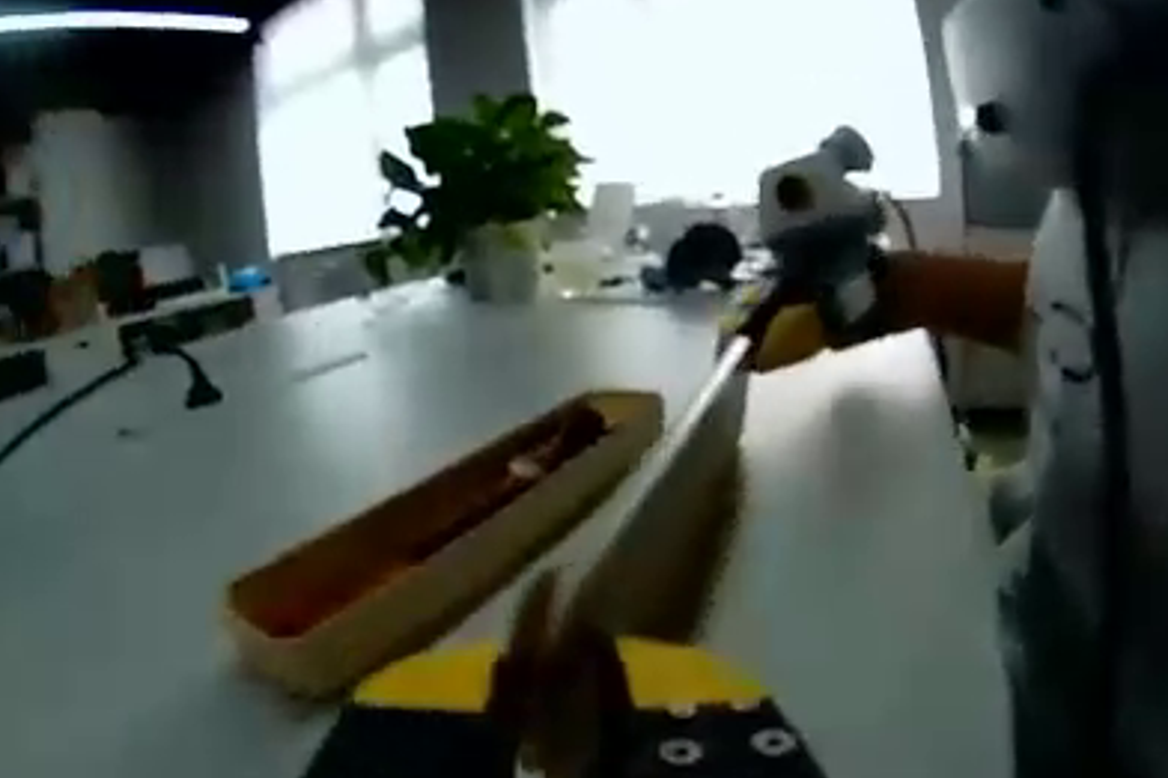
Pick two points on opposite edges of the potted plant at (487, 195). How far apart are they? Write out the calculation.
True size ≈ 35.7 cm
Edges: (388, 183), (578, 207)
Size in pixels = √((578 − 388)² + (207 − 183)²) = 192 px
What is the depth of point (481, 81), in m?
2.864
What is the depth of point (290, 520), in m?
0.273
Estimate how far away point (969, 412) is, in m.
2.021
